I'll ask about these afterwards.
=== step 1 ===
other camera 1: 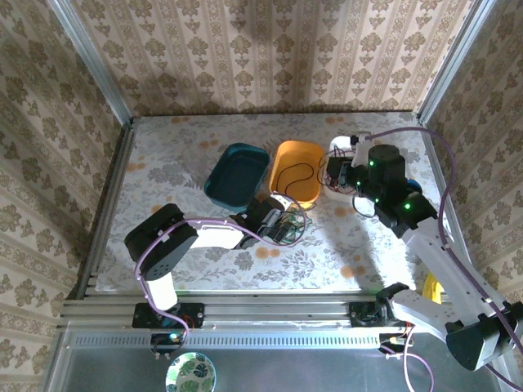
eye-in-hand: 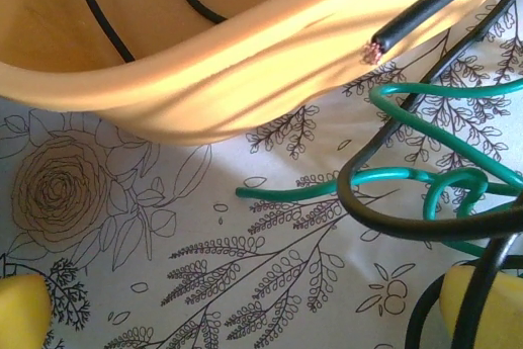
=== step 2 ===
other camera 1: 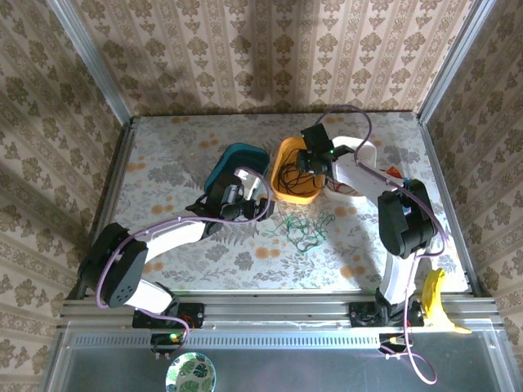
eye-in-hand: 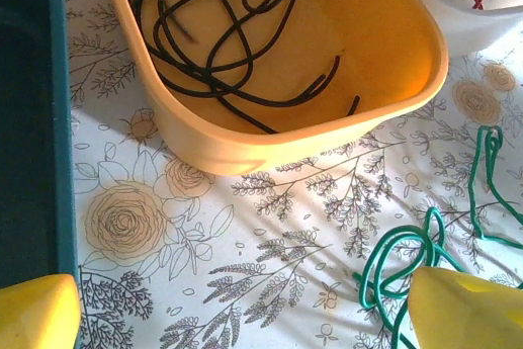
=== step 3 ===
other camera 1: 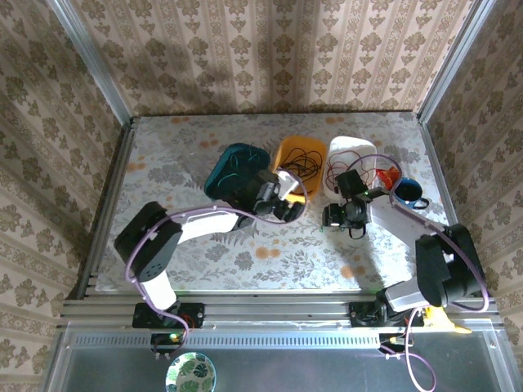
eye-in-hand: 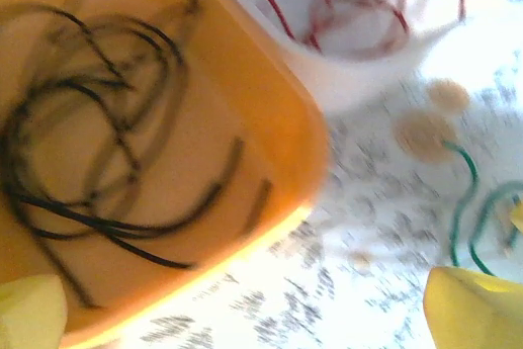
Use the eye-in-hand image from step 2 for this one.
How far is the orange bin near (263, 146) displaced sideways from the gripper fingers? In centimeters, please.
0.9 centimeters right, roughly.
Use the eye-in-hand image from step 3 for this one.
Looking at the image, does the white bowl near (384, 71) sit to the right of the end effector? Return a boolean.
true
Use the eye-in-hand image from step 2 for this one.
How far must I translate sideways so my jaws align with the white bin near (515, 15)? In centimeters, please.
About 16.8 centimeters right, I think.
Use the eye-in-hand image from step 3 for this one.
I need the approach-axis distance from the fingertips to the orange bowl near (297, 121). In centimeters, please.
About 10.4 centimeters.
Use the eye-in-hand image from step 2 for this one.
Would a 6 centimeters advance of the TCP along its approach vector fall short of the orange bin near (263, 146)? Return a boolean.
true
